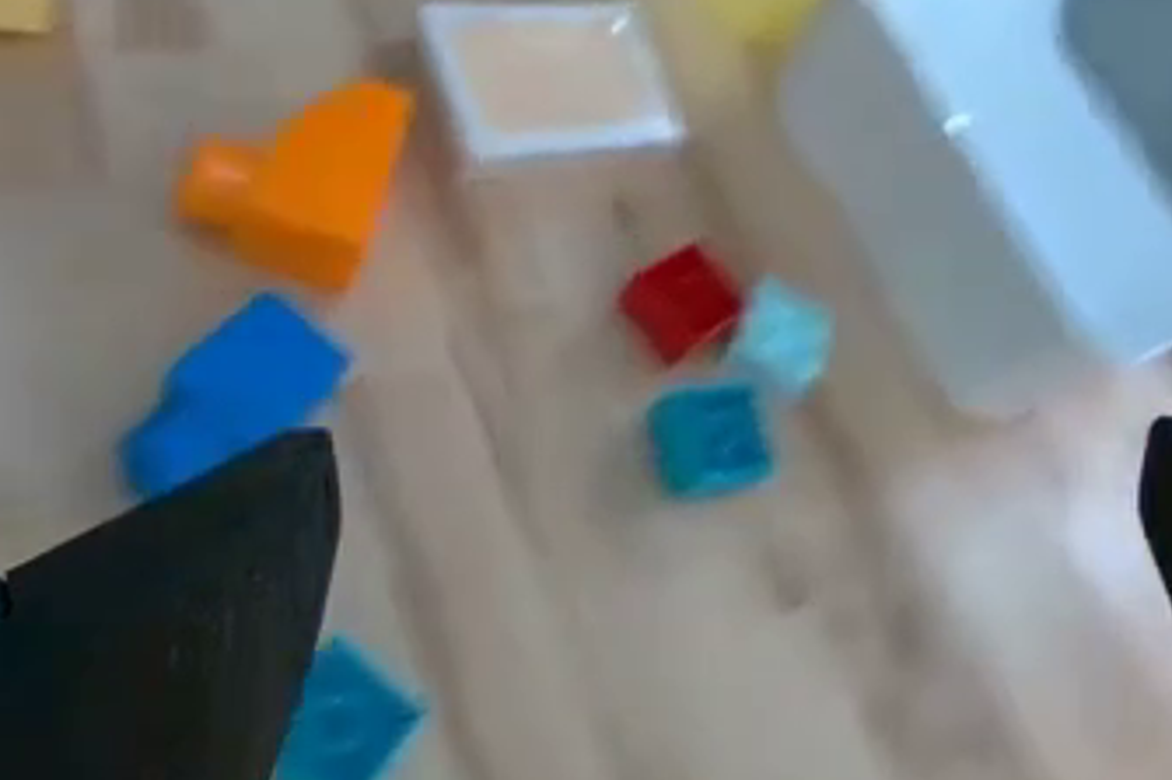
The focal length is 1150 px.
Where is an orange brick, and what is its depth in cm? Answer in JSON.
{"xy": [292, 197], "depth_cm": 33.6}
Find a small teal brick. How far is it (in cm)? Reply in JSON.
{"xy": [711, 459], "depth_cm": 37.1}
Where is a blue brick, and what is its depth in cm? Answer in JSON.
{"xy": [362, 715], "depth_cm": 28.3}
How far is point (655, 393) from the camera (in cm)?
39.7
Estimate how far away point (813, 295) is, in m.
0.453
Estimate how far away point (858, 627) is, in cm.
38.7
